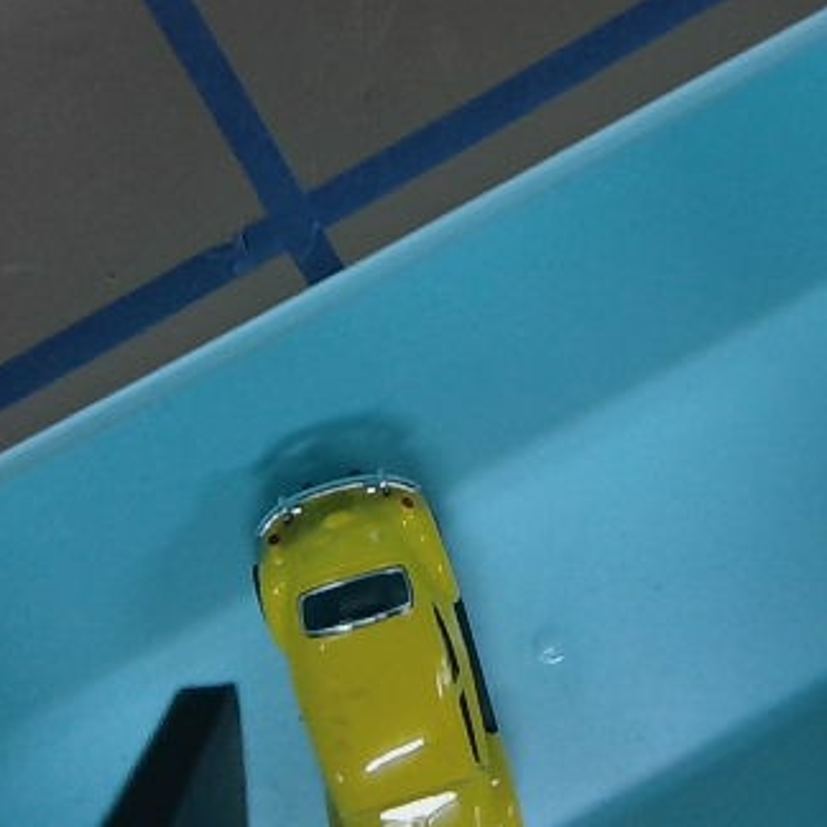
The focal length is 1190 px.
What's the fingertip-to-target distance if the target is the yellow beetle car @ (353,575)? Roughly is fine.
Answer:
0.13 m.
